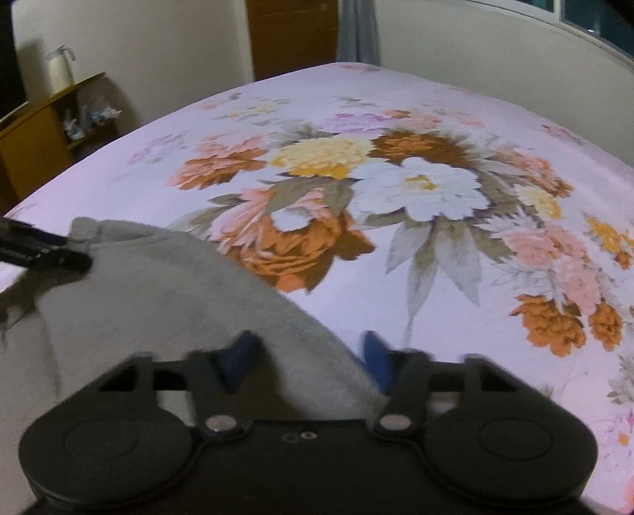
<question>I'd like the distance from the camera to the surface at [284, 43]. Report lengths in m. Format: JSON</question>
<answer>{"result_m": 1.585}</answer>
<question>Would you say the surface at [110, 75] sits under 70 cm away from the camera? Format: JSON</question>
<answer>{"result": false}</answer>
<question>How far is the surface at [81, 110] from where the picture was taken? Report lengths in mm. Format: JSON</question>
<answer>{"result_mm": 1037}</answer>
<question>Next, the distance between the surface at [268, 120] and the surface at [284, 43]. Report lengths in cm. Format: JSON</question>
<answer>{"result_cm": 177.4}</answer>
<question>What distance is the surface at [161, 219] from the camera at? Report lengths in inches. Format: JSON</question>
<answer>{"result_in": 9.9}</answer>
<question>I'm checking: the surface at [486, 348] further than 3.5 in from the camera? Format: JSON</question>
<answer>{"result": true}</answer>
